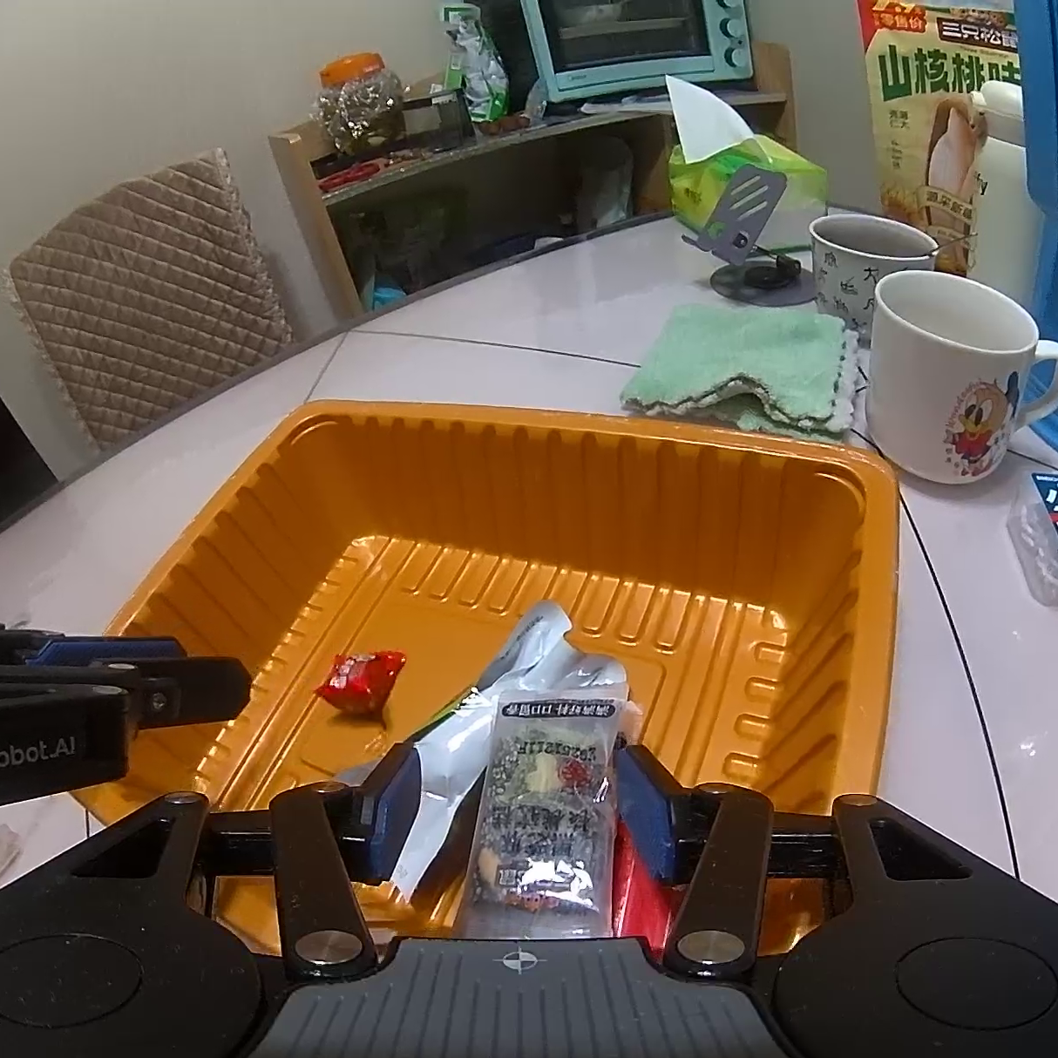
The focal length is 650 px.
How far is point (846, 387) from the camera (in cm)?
30.1
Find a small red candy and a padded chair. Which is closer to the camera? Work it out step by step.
Small red candy: pixel (360, 681), depth ≈ 24.4 cm
Padded chair: pixel (146, 297), depth ≈ 86.0 cm
Compare the depths: 24.4 < 86.0
Closer to the camera: small red candy
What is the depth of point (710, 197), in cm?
45.3
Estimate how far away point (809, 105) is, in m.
0.85
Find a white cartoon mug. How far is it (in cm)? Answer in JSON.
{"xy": [952, 376], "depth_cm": 21.8}
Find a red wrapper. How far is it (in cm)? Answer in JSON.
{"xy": [639, 898], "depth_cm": 15.8}
